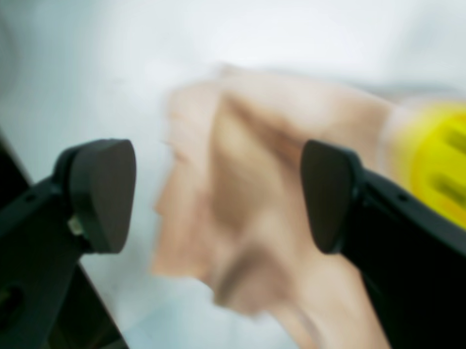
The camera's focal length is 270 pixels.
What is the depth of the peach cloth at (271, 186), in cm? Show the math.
Real size ≈ 20.2 cm
Opposite edges: (270, 312), (273, 73)
Size in the image = √((273 - 270)² + (312 - 73)²) = 239 px
Depth = focal length × real size / size in the image = 270 × 20.2 / 239 = 22.8 cm
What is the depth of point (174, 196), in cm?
26.8
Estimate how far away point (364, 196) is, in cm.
7.2
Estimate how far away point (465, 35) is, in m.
0.185
